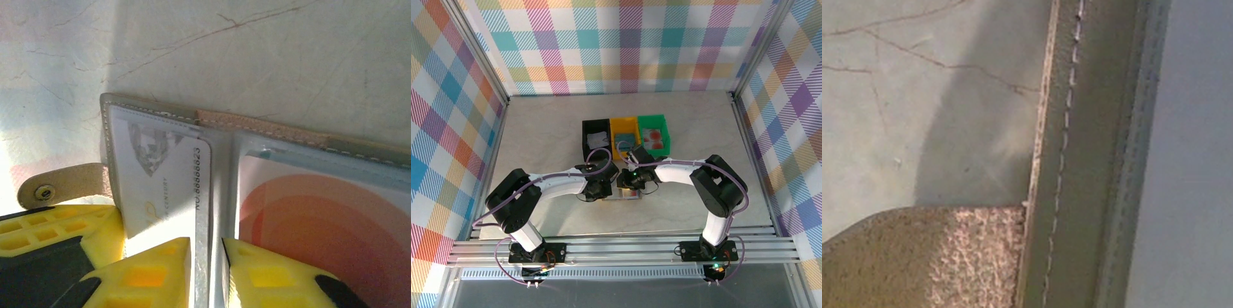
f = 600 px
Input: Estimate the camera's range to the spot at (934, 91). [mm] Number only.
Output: 81
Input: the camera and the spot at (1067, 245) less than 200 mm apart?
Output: Yes
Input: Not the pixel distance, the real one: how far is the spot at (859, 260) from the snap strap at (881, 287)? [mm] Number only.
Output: 6
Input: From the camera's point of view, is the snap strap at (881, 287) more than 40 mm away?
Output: Yes
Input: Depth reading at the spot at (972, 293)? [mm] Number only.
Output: 88
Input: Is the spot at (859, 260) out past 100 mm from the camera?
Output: No
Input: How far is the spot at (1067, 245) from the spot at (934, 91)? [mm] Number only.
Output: 28
